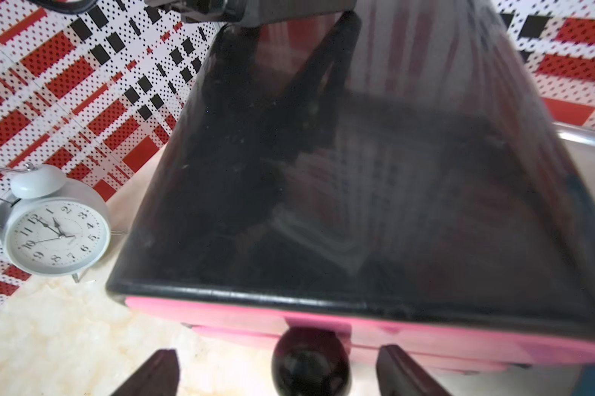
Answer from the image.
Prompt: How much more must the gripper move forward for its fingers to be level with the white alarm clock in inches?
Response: 8

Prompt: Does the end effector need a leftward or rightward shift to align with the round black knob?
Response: right

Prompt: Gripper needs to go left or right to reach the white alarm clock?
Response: left

